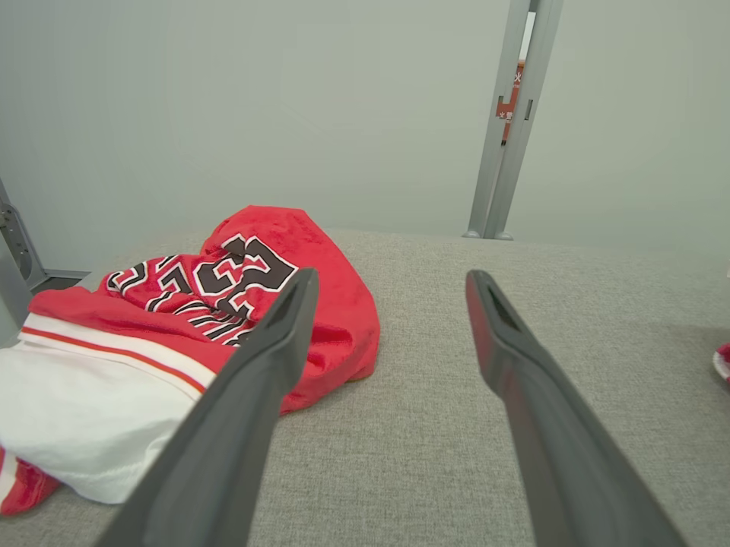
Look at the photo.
**Question:** What's the depth to the spot at pixel 722,141?
A: 13.3 cm
B: 63.2 cm
C: 29.0 cm
D: 6.1 cm
**Answer:** B

**Question:** How much distance separates the camera from the spot at pixel 509,199?
A: 72.6 cm
B: 36.7 cm
**Answer:** A

**Question:** Work out how far the spot at pixel 664,150 is from the camera's viewpoint.
A: 65.0 cm
B: 117.6 cm
**Answer:** A

**Question:** Please determine whether the spot at pixel 276,254 is closer to the camera than the spot at pixel 283,81.
A: Yes
B: No
**Answer:** A

**Question:** Straight-line distance, the spot at pixel 104,162 to the spot at pixel 664,150?
A: 13.4 cm
B: 53.9 cm
C: 107.8 cm
D: 26.9 cm
**Answer:** C

